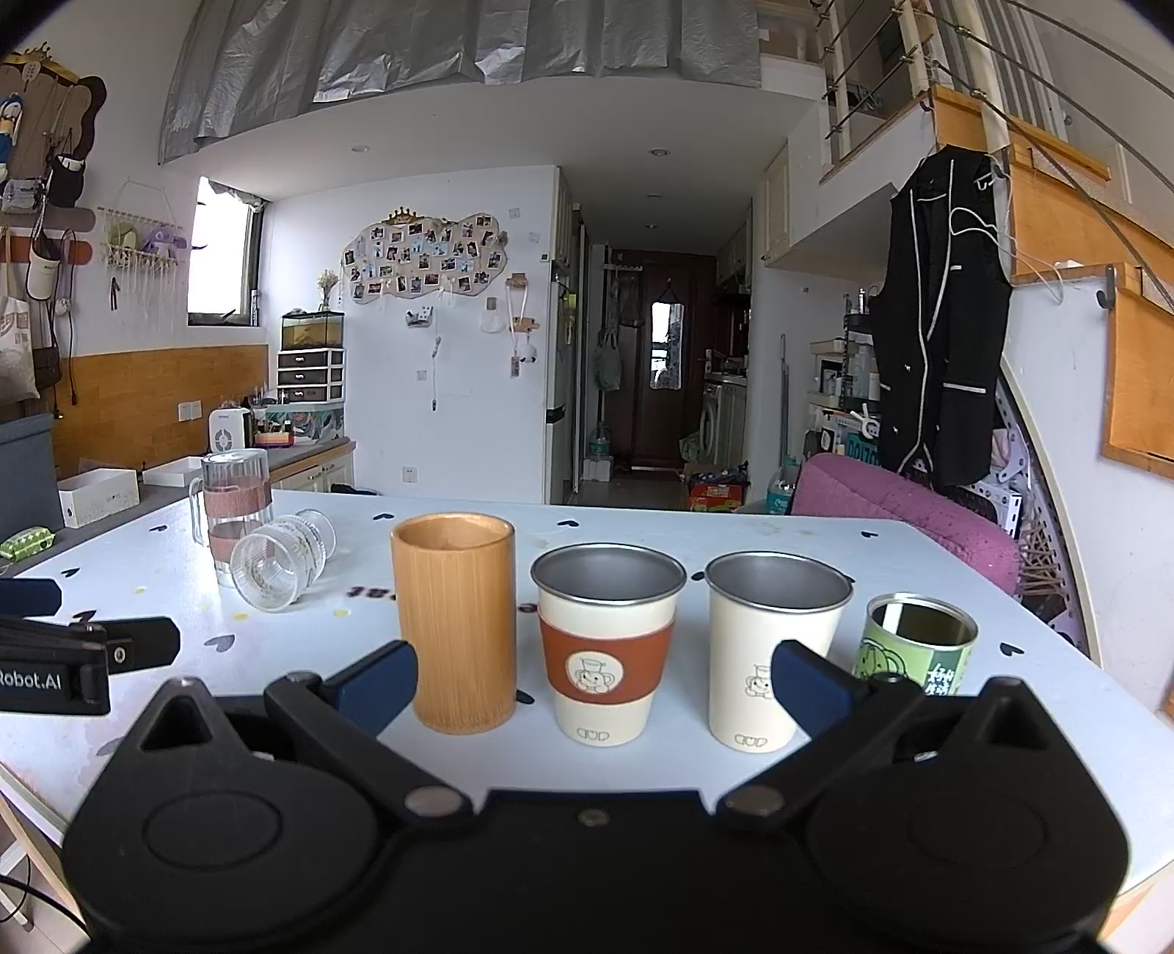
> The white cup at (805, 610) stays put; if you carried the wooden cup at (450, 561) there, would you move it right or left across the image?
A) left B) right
B
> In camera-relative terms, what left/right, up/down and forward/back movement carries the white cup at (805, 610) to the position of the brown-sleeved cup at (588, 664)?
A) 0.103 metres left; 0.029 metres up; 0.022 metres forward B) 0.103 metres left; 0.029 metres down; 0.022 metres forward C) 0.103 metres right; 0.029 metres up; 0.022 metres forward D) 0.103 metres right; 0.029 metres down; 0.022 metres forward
B
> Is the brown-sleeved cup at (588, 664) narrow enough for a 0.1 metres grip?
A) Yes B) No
A
